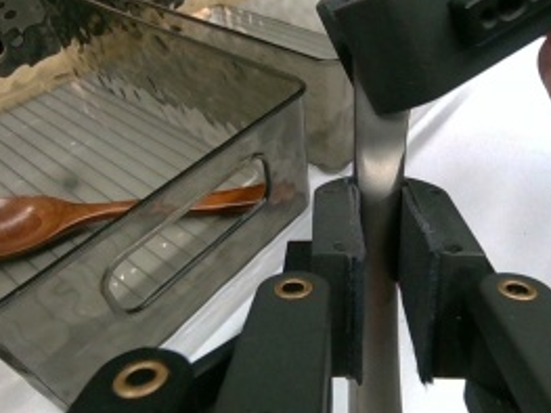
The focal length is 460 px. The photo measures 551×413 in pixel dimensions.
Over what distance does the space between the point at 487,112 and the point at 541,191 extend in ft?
0.27

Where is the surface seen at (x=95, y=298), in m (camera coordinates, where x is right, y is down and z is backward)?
(-0.061, 0.032, -0.168)

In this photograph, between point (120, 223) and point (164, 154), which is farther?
point (164, 154)

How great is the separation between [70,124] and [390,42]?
0.31 meters

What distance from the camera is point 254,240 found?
0.756 feet

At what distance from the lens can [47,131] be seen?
0.34 metres

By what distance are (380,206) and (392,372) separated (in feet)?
0.12

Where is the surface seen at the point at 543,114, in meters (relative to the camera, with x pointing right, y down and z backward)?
(0.190, -0.065, -0.298)

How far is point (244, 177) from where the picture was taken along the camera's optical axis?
11.02 inches

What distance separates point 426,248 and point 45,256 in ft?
0.76

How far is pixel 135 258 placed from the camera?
247 millimetres

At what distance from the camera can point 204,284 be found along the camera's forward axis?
0.21m

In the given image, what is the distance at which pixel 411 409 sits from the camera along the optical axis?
0.18 m

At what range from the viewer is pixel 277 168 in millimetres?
218

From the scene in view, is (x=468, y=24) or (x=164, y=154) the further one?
(x=164, y=154)

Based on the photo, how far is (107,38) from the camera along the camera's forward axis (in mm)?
319

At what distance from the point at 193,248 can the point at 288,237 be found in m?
0.05

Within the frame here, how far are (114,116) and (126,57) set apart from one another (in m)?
0.04

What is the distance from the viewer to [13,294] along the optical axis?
0.467 feet

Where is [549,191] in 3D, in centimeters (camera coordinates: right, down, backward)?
(16.2, -0.8, -24.9)

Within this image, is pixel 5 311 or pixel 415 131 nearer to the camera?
pixel 5 311

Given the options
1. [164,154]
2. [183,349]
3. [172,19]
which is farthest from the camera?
[164,154]

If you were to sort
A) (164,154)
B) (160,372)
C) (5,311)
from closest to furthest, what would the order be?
(160,372), (5,311), (164,154)
